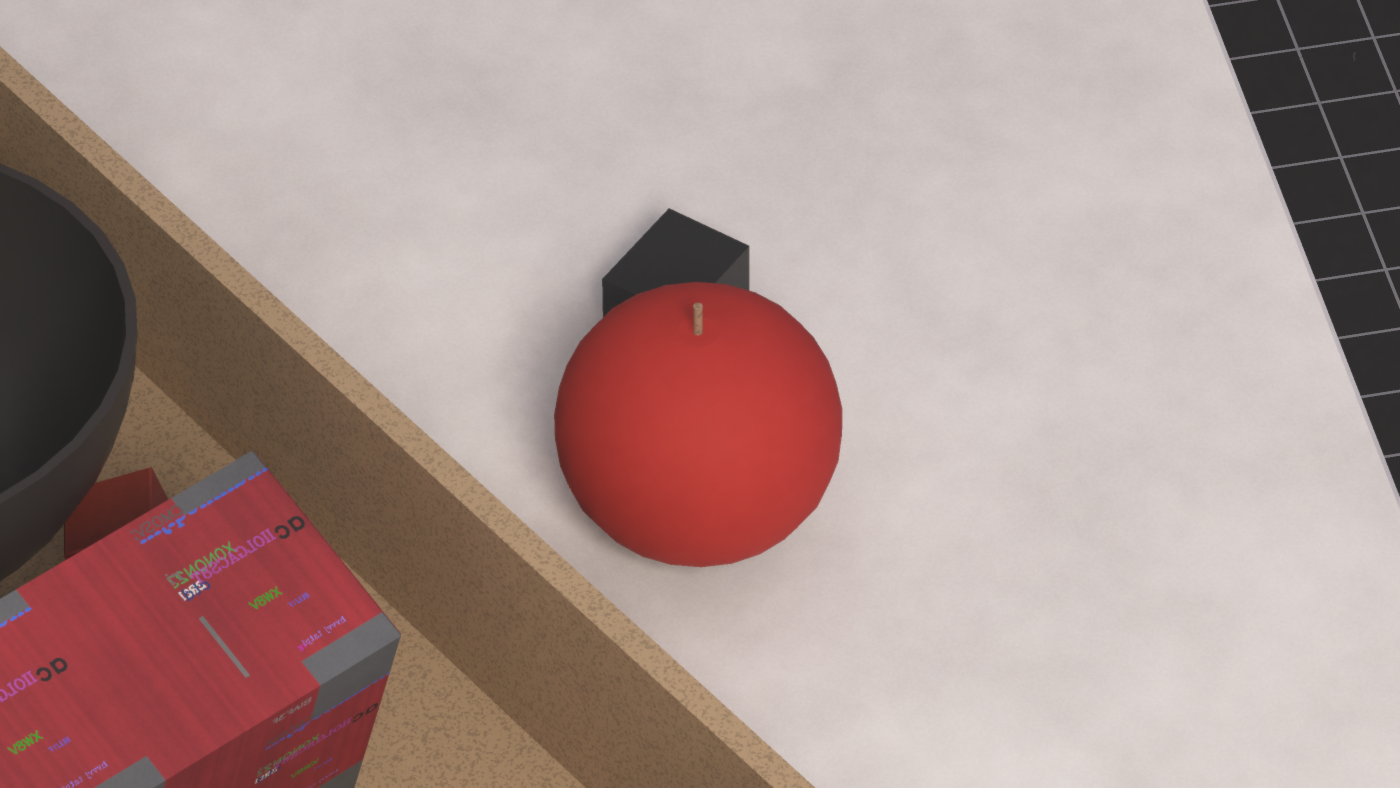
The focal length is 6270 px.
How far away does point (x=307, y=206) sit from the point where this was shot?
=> approximately 6.1 feet
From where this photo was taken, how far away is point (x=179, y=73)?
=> approximately 6.2 feet
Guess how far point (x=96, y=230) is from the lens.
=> approximately 5.6 feet
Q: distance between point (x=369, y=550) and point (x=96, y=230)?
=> approximately 0.4 feet
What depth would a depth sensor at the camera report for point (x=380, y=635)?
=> approximately 5.3 feet
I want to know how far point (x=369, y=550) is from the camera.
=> approximately 5.7 feet
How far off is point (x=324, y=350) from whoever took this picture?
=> approximately 5.6 feet
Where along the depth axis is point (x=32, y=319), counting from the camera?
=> approximately 5.6 feet
